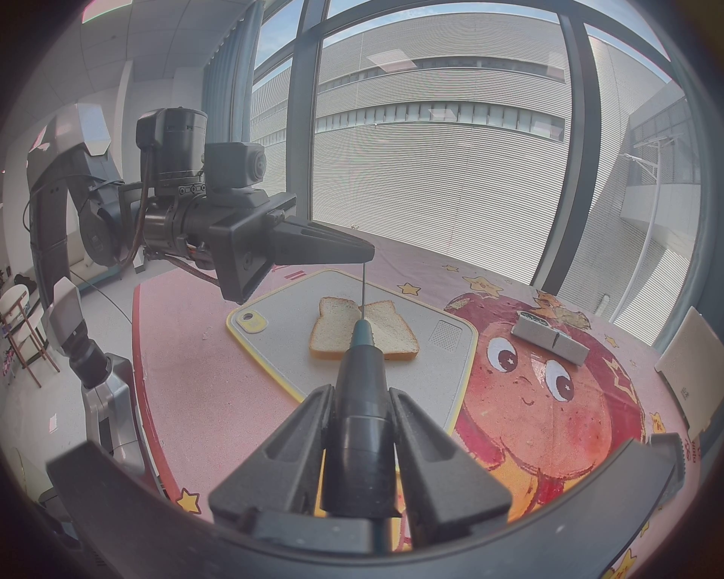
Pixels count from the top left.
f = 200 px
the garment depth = Not in the image
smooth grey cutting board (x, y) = 291,354
